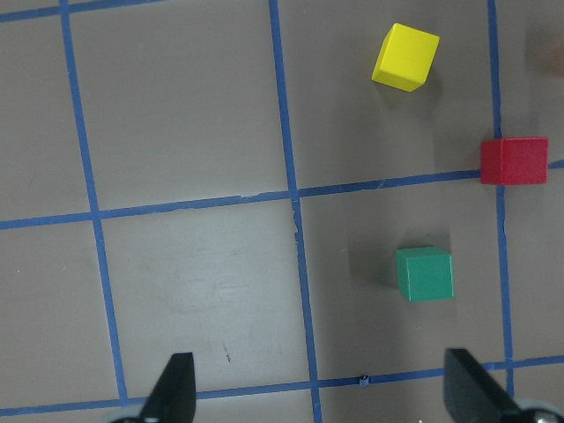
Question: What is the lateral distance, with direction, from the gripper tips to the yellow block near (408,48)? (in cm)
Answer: 11.1 cm right

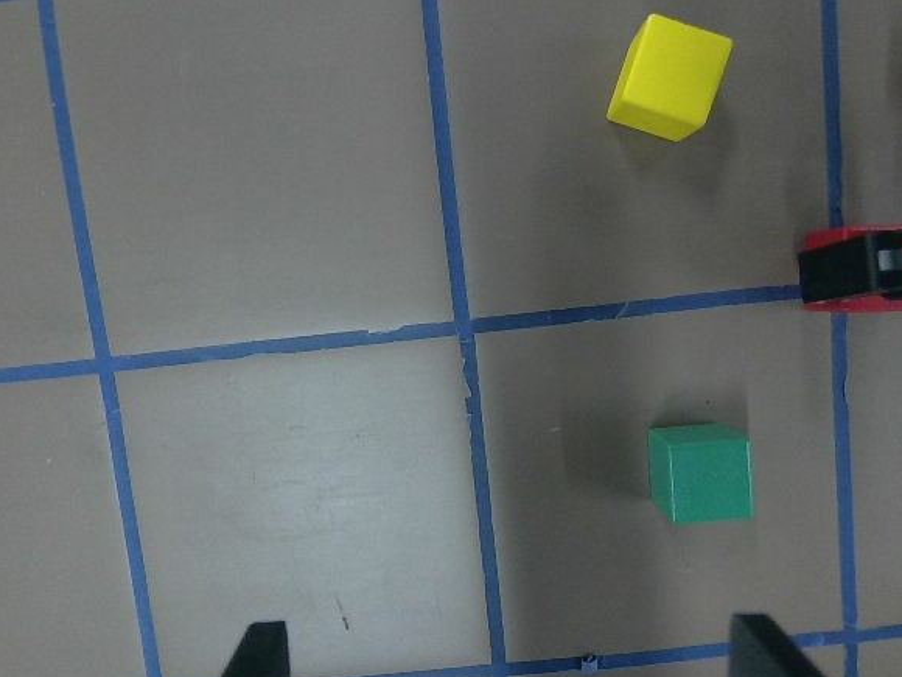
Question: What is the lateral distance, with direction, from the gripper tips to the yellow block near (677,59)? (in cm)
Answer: 11.2 cm right

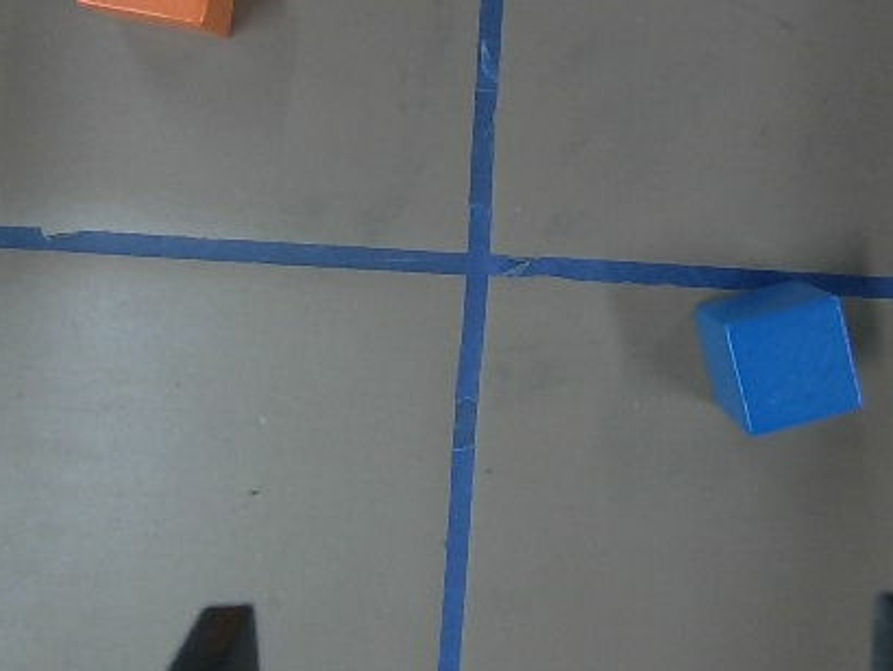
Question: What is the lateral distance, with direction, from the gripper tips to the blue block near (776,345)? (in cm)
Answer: 10.6 cm right

